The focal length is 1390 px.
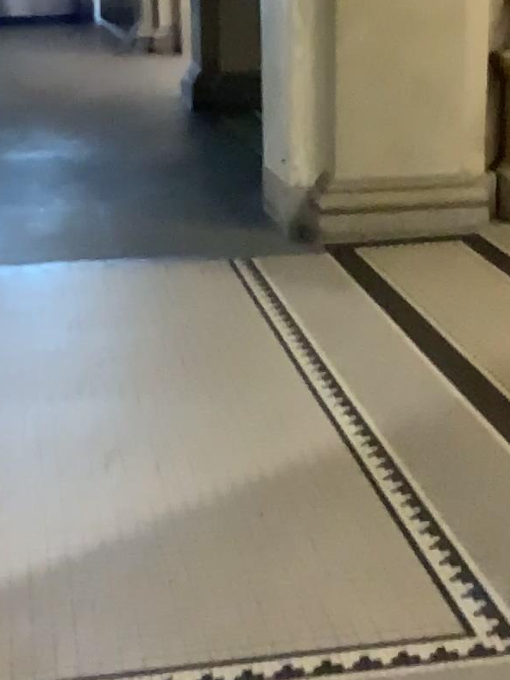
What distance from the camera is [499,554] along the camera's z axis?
3245 mm

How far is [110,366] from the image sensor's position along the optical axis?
4.52m

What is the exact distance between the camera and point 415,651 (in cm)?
285

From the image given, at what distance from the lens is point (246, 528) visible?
3.40 metres

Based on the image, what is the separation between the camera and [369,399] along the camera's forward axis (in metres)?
4.22

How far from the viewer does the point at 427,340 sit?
15.5 ft

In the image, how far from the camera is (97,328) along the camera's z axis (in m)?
4.89

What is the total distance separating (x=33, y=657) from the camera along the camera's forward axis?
286 centimetres
